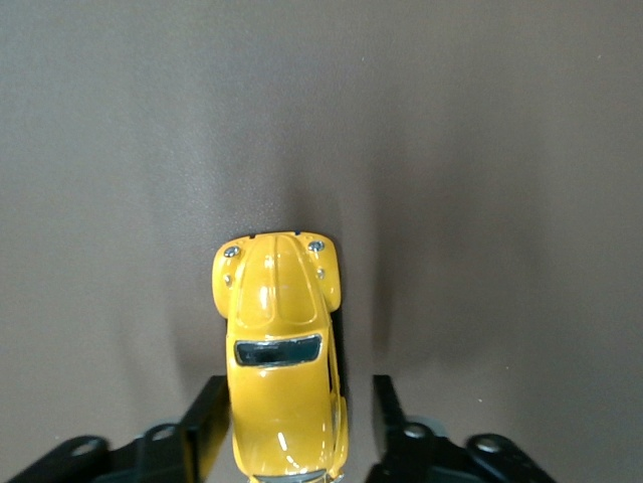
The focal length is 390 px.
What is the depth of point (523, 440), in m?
0.172
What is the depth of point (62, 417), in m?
0.161
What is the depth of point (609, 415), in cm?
17.2
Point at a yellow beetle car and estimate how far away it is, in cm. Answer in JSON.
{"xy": [275, 281], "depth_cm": 13.3}
